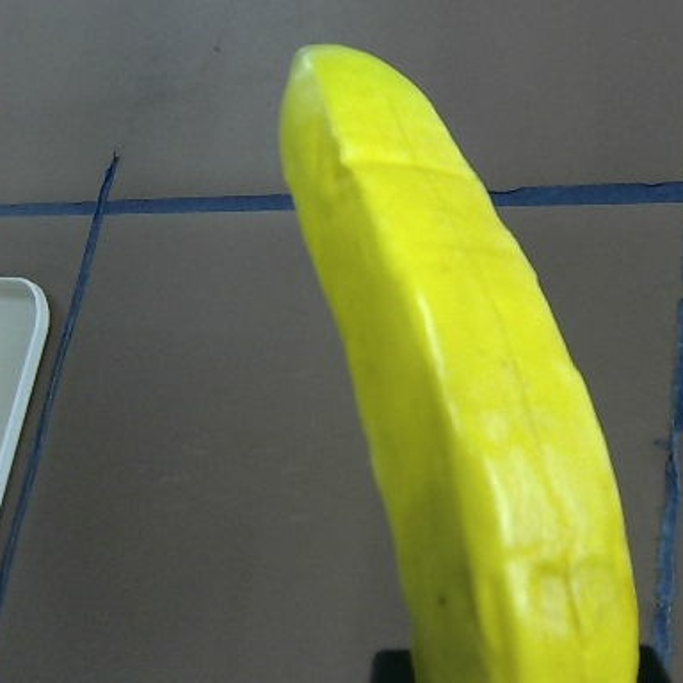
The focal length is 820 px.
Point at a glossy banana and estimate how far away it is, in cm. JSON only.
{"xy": [495, 477], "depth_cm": 11.5}
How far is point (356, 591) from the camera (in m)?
0.39
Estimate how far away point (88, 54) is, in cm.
62.6
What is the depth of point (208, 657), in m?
0.42
